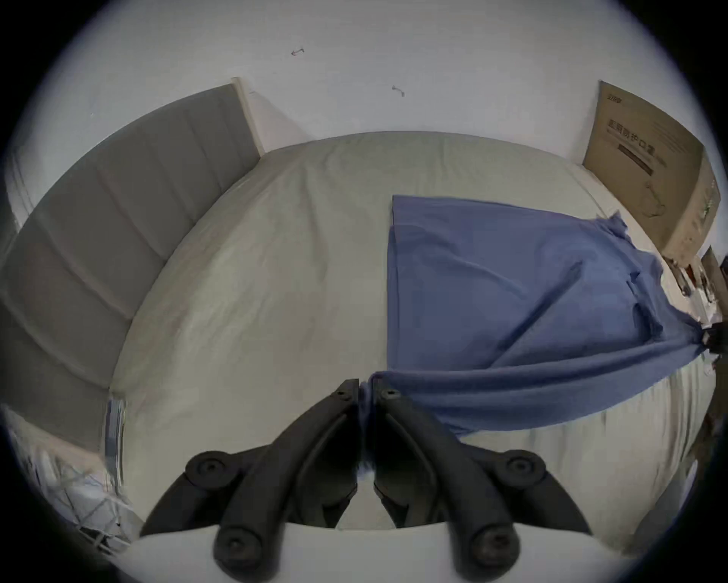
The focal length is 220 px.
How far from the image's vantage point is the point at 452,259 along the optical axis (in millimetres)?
248

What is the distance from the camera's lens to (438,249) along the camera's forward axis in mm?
261

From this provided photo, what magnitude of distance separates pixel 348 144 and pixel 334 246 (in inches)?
20.13

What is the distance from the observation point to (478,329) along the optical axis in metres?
0.193

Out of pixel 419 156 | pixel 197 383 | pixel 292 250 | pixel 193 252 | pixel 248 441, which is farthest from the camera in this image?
pixel 419 156

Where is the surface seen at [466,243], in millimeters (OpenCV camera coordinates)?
(136, -65, 261)

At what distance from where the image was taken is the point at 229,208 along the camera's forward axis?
0.444 meters

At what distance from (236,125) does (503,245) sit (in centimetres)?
88.0

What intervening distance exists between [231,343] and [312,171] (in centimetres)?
45.1

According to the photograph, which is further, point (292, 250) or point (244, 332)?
point (292, 250)

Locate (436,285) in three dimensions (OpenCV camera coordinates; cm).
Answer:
(8.1, -0.7, 23.1)

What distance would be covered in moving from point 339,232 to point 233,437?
0.992 feet

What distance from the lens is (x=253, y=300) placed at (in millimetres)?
262

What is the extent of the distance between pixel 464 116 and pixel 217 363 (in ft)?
3.270

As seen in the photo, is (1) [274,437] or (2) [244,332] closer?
(1) [274,437]

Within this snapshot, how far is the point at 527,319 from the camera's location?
0.623ft

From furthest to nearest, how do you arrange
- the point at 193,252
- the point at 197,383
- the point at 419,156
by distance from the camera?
1. the point at 419,156
2. the point at 193,252
3. the point at 197,383

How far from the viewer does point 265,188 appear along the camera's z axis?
47.2 centimetres

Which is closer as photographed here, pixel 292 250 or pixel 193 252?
pixel 292 250

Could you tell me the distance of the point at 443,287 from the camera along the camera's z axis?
0.748 ft

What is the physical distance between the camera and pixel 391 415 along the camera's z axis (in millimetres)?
75

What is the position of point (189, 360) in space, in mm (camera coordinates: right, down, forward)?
(-235, 92, 218)

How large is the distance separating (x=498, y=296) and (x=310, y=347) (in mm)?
212
